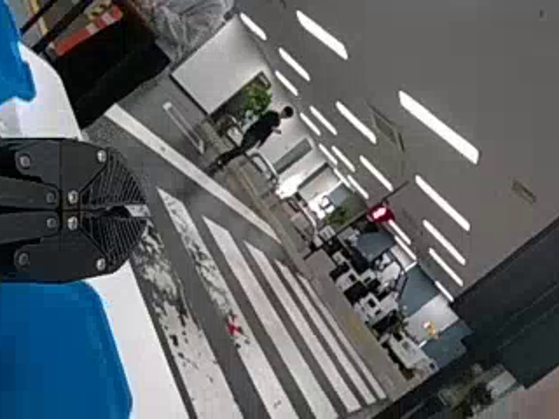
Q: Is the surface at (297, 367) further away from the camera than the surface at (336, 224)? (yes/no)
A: no
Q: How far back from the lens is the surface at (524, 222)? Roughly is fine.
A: 14 feet
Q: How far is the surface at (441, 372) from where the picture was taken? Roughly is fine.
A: 4 feet
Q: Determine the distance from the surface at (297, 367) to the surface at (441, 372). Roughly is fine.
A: 7 feet
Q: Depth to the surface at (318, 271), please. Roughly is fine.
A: 24 feet
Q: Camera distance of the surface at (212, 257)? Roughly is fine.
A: 11 feet
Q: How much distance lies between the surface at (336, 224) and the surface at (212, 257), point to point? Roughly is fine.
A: 17 feet
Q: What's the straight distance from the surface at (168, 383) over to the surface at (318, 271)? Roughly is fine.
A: 23 feet
